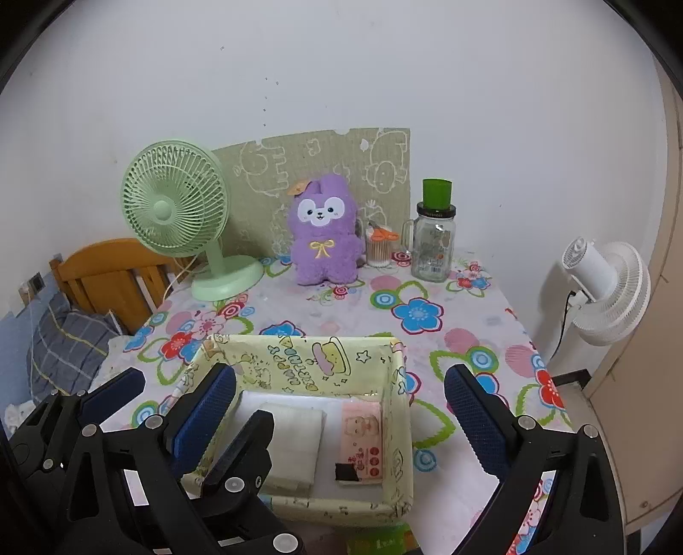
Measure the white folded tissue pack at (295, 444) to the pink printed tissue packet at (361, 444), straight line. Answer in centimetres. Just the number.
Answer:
6.3
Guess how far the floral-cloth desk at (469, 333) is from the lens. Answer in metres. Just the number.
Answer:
0.353
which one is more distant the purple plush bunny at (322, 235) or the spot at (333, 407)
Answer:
purple plush bunny at (322, 235)
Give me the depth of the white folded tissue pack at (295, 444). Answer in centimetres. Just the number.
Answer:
21.1
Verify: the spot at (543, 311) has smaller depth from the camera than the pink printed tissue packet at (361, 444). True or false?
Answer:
false
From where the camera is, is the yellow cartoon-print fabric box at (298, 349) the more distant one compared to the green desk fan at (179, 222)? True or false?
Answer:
false
